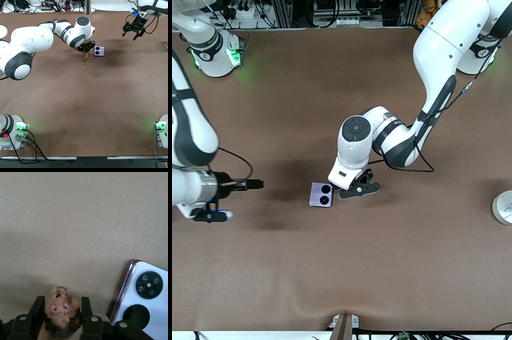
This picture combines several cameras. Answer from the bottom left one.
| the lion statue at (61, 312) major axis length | 4.1 centimeters. |
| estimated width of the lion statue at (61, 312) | 2.9 centimeters. |
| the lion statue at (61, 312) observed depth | 12.5 centimeters. |
